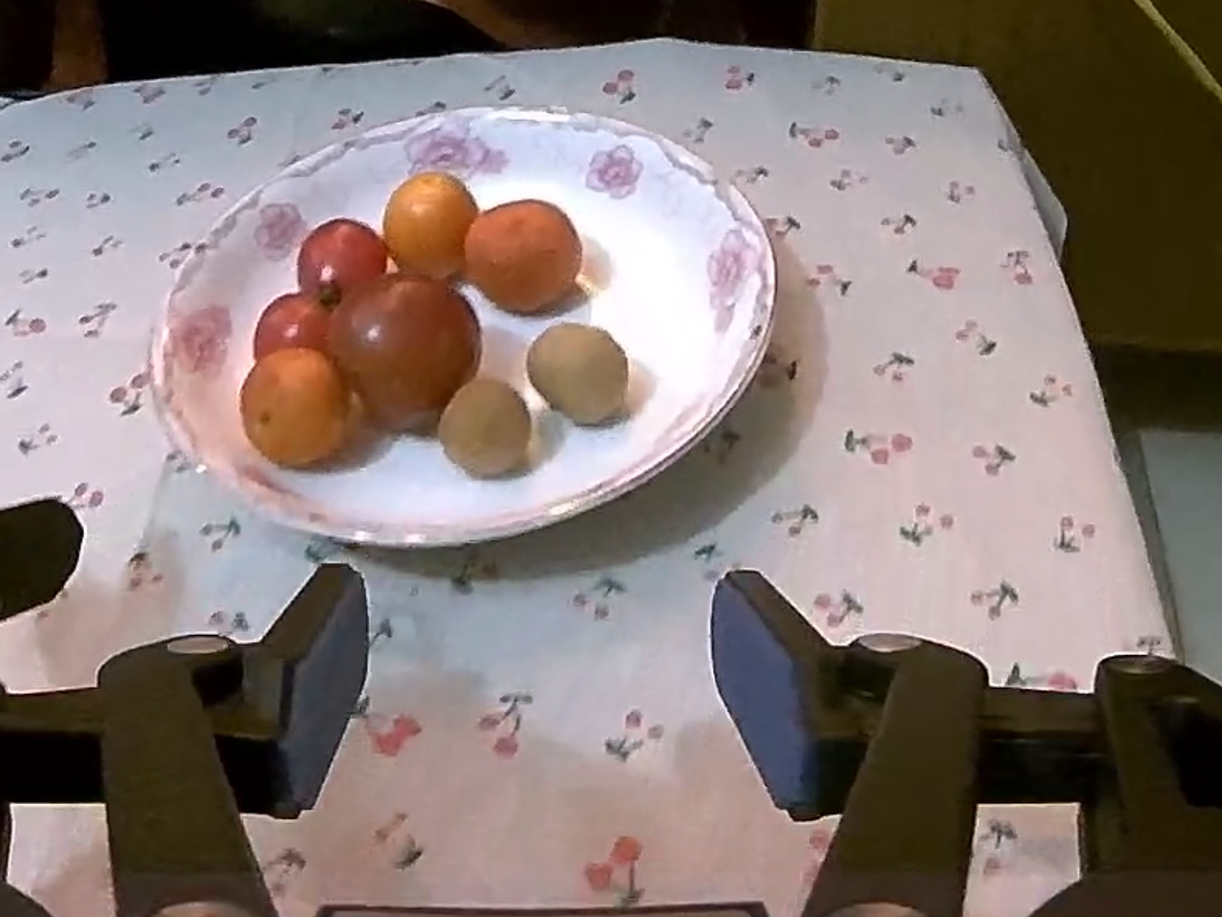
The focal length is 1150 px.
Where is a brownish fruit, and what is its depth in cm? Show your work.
Pixel: (526, 249)
Opposite edges: (464, 257), (580, 257)
Size in the image = 580 - 464 = 116 px
Actual size ≈ 3.4 cm
Depth = focal length × actual size / size in the image = 1150 × 3.4 / 116 = 33.7 cm
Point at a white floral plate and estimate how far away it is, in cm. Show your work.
Pixel: (673, 241)
Opposite edges: (158, 397), (773, 255)
Size in the image = √((773 - 158)² + (397 - 255)²) = 631 px
Actual size ≈ 17.7 cm
Depth = focal length × actual size / size in the image = 1150 × 17.7 / 631 = 32.3 cm
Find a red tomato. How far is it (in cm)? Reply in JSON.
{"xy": [346, 255], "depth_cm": 34.4}
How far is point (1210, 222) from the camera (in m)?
0.462
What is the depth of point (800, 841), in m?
0.225
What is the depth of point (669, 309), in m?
0.341
